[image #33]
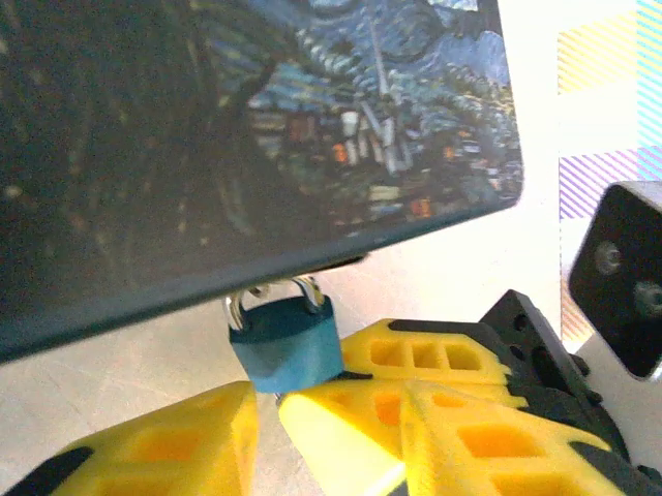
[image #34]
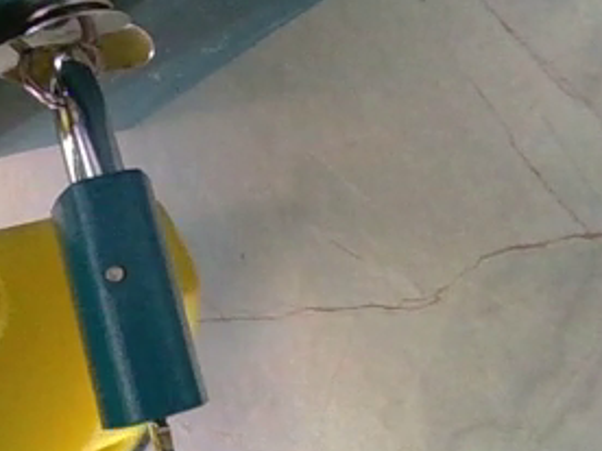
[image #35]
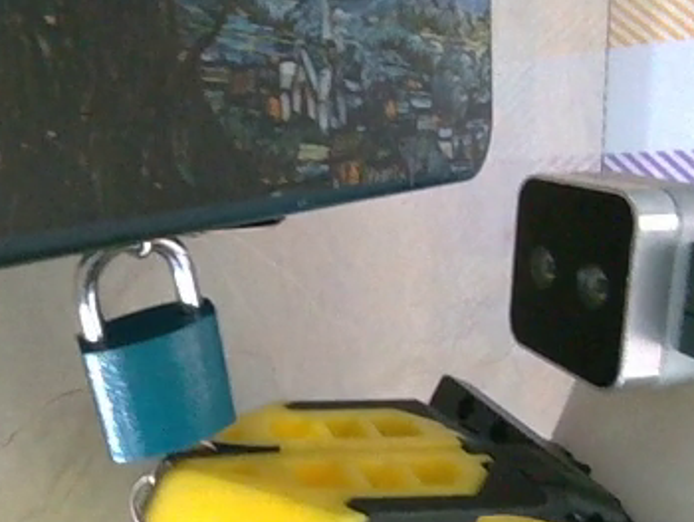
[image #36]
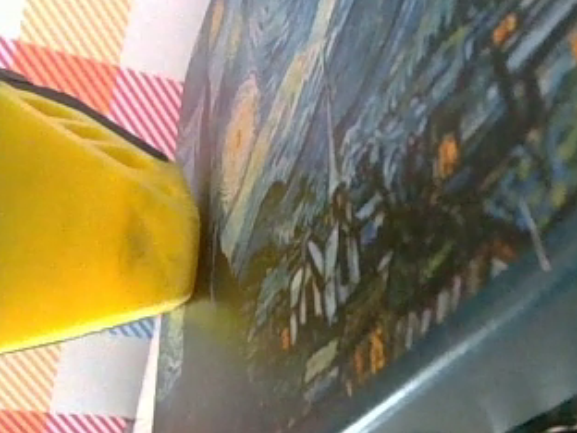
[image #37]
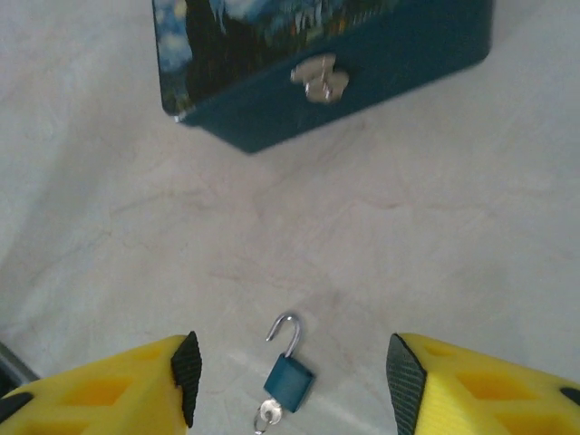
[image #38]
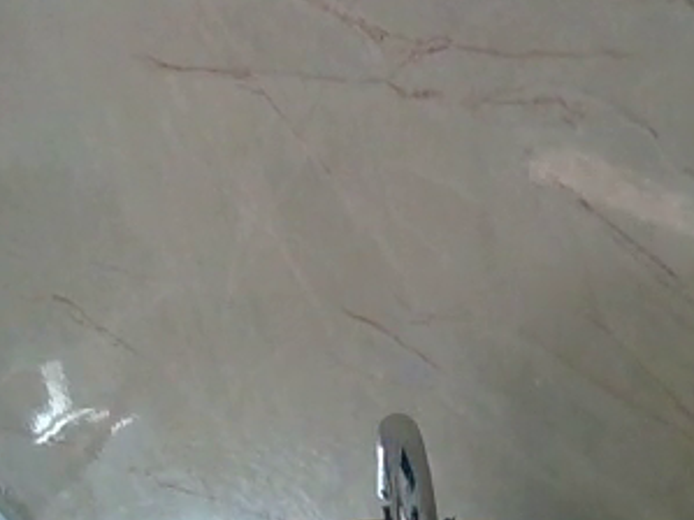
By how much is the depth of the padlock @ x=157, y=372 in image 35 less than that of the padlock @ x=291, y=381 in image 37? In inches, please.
3.0 inches
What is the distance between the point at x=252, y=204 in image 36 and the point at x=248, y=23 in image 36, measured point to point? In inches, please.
Approximately 1.7 inches
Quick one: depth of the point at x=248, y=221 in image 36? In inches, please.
Approximately 4.5 inches
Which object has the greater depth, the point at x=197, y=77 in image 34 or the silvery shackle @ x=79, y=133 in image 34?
The point at x=197, y=77 in image 34
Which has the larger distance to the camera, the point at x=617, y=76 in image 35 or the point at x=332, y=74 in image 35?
The point at x=617, y=76 in image 35
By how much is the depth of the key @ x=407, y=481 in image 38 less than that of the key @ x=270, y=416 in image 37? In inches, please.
5.0 inches
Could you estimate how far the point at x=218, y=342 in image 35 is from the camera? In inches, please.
Approximately 5.6 inches
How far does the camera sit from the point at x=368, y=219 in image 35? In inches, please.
Approximately 11.4 inches
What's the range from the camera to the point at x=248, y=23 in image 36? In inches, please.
Approximately 5.5 inches
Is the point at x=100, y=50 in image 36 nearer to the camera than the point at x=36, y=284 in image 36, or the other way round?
The point at x=36, y=284 in image 36
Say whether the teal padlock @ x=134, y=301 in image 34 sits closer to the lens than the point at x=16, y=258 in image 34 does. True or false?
True
